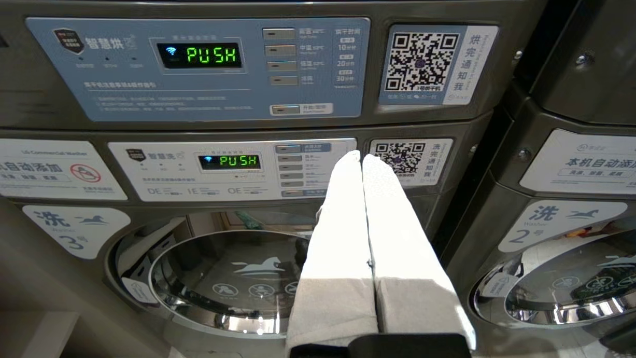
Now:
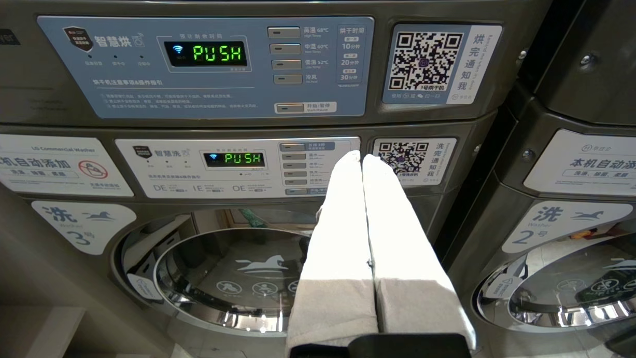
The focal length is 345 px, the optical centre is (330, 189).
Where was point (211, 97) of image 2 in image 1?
[205, 99]
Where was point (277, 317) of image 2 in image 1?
[274, 318]
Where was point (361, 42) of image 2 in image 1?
[357, 43]
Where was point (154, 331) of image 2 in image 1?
[150, 334]
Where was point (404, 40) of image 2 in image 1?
[400, 40]
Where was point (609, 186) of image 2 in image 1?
[604, 184]
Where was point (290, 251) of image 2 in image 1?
[286, 252]
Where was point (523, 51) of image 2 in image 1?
[519, 51]
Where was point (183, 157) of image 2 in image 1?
[178, 160]
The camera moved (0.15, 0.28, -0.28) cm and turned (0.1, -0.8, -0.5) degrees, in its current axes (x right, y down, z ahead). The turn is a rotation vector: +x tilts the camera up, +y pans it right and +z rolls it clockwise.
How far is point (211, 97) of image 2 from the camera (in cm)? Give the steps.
Match in image 1: (205, 99)
Lens distortion: small
Corrected for the turn = (205, 99) rotated by (-0.1, 0.8, 0.5) degrees = (211, 99)
Shift in y = 99 - 97 = 2 px, too small to triangulate
Depth by eye ≈ 34.0 cm
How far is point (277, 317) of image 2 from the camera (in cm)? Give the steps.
Match in image 1: (274, 318)
Lens distortion: small
Corrected for the turn = (274, 318) rotated by (-0.1, 0.8, 0.5) degrees = (278, 318)
Shift in x = 278 - 277 = 1 px, too small to triangulate
Depth by eye ≈ 83.3 cm
